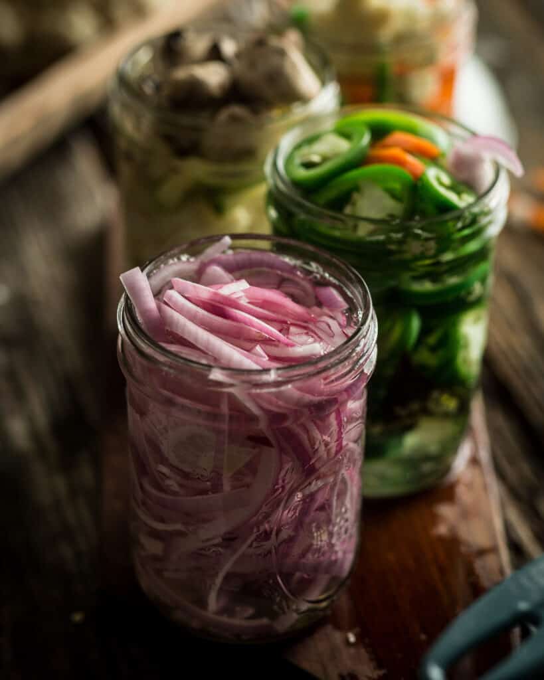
The real width of the glass jar at (248, 469) is roughly 7.2 cm.
For the blurred jar in background at (207, 128), the width is 7.3 cm.
The width across the sliced mushroom at (274, 72) works out to 2.5 cm.
In the real world, the longest dimension of the glass jar at (248, 469) is about 12.7 cm.
Out of the blurred jar in background at (207, 128) and the glass jar at (248, 469), the one further from the camera is the blurred jar in background.
Edge to edge, the jar of sliced jalapeno at (405, 265) spans 7.5 cm.
Relative to the camera, the jar of sliced jalapeno at (405, 265) sits at a depth of 50.6 cm.
